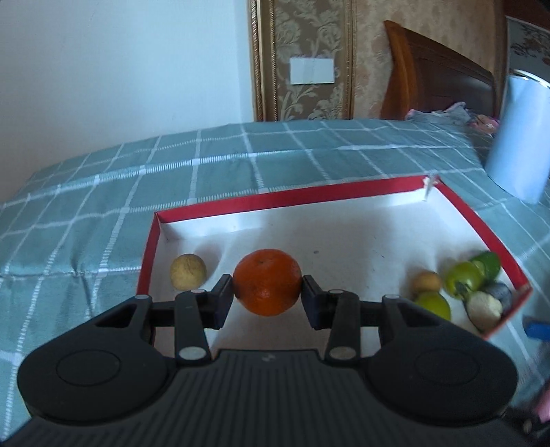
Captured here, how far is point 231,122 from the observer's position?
79.6cm

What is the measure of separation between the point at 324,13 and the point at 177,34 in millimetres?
470

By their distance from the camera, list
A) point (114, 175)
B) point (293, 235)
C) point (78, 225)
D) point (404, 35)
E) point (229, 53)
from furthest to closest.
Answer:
point (404, 35) → point (229, 53) → point (114, 175) → point (78, 225) → point (293, 235)

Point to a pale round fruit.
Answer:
(188, 271)

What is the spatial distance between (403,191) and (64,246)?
41.3 centimetres

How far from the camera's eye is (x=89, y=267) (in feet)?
0.697

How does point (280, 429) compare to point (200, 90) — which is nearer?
point (280, 429)

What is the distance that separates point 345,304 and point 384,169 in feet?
1.081

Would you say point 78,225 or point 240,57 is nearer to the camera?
point 78,225

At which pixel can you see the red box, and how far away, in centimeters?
[275, 201], 24.7 centimeters

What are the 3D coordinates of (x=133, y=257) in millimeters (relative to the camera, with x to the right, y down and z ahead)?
(-134, 40, 228)

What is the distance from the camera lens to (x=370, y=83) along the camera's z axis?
3.022 ft

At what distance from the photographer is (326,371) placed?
0.175 feet

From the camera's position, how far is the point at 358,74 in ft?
2.871

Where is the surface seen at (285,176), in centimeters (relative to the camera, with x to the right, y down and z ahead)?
(2.4, -5.5, 34.5)

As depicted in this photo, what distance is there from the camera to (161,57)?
58.6 cm

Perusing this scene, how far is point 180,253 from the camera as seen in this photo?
0.745 ft

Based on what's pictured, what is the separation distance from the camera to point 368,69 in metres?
0.880

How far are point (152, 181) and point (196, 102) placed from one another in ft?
1.550
